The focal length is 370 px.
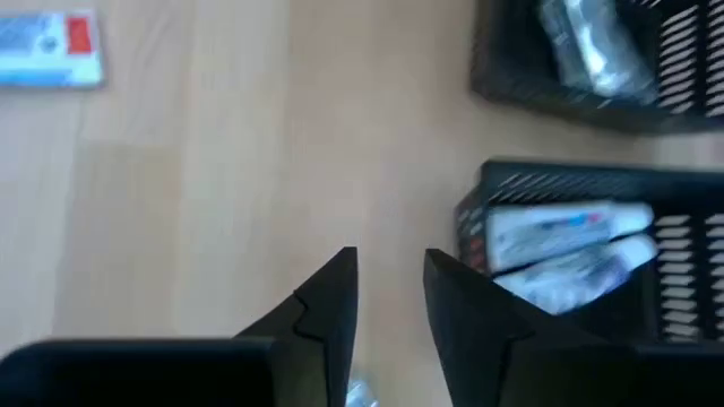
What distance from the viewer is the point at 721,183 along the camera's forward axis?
18.0 cm

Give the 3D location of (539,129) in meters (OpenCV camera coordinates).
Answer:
(0.108, -0.044, 0.220)

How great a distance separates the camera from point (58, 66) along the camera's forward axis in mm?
167

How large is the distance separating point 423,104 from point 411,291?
4.08 inches

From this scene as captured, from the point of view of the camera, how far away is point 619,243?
19.9 cm

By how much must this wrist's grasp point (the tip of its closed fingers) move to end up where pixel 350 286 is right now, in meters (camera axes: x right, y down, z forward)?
(-0.013, 0.000, -0.030)

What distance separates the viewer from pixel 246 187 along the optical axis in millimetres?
183

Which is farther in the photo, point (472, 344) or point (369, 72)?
point (369, 72)

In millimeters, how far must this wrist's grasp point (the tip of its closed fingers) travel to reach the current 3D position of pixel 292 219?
90

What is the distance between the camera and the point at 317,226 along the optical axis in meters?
0.19

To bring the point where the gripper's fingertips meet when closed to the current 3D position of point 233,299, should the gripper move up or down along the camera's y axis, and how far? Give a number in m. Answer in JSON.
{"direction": "down", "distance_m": 0.029}

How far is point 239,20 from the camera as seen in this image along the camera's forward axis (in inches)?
7.55

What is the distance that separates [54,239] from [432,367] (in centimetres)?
19.2

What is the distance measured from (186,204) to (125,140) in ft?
0.14

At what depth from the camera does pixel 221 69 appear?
0.19 m

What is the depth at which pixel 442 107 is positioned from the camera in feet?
0.69

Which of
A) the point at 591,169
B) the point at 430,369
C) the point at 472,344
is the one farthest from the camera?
the point at 430,369

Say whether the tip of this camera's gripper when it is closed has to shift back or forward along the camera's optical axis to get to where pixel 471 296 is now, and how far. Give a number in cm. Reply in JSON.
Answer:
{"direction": "back", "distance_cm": 3.5}

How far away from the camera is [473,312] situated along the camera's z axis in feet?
0.24

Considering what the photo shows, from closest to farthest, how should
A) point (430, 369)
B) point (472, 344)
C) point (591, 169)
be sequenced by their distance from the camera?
point (472, 344) → point (591, 169) → point (430, 369)

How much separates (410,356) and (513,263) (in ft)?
0.24

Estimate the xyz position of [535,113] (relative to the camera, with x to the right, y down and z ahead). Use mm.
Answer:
(106, -53, 221)

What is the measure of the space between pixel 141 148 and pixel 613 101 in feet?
0.75

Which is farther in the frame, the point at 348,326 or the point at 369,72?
the point at 369,72

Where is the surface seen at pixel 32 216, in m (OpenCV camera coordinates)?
(-0.148, 0.007, 0.164)

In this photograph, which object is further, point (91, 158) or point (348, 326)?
point (91, 158)

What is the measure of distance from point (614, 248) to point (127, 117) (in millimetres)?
261
